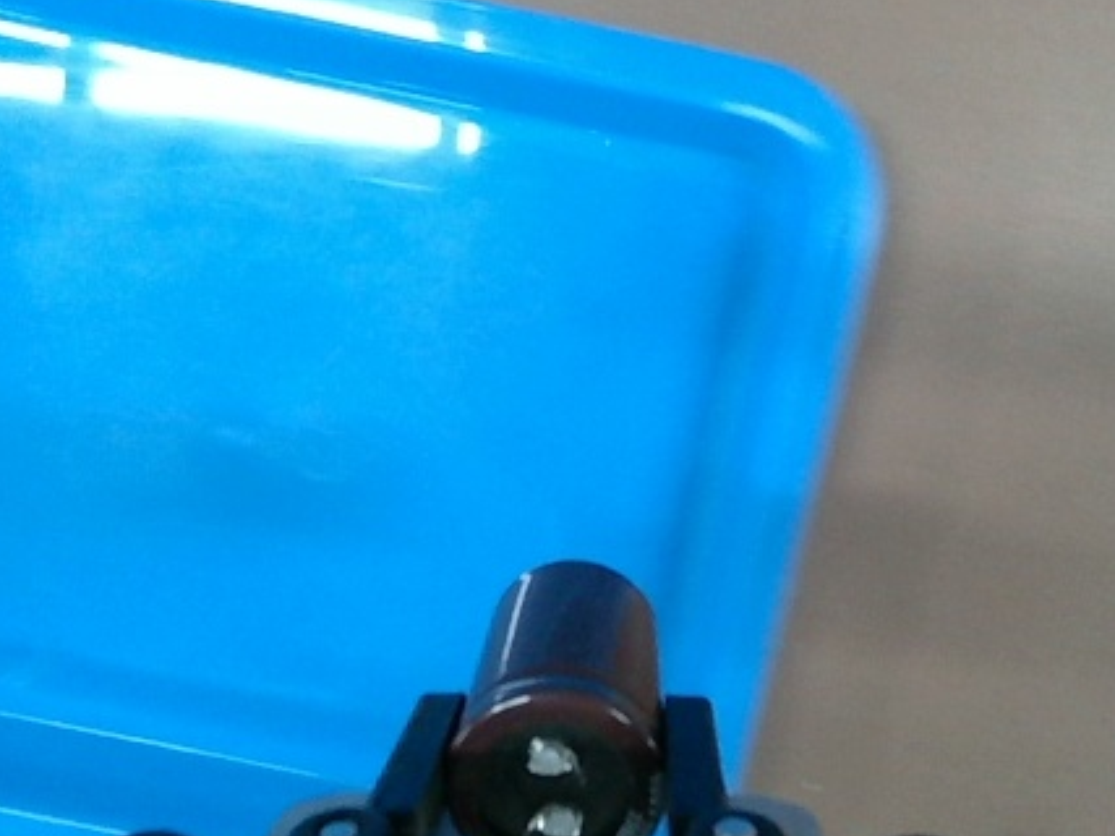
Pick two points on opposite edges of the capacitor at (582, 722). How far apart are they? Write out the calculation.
Actual size ≈ 2.8 cm
Opposite edges: (460, 722), (659, 722)
Apparent size = 659 - 460 = 199 px
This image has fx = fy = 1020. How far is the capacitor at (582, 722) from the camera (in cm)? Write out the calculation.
Depth = focal length · actual size / apparent size = 1020 · 2.8 / 199 = 14.4 cm
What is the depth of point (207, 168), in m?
0.29
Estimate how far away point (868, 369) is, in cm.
29.7
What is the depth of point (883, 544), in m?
0.31
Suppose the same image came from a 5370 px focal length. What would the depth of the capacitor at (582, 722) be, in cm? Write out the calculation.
Depth = focal length · actual size / apparent size = 5370 · 2.8 / 199 = 75.6 cm
